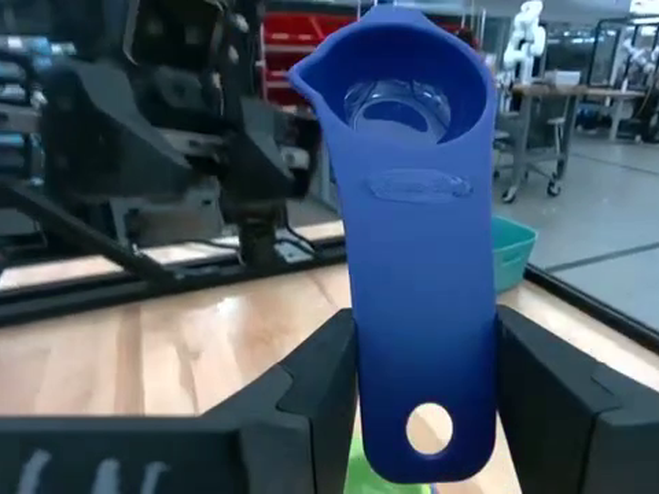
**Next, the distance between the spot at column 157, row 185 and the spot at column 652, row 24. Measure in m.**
6.158 meters

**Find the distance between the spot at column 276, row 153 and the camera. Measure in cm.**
21.7 centimeters

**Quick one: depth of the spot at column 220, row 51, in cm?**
24.9 centimeters

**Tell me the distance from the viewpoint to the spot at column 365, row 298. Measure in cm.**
9.4 centimeters

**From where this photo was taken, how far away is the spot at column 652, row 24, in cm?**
451.3 centimeters

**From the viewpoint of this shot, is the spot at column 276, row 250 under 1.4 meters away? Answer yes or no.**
yes

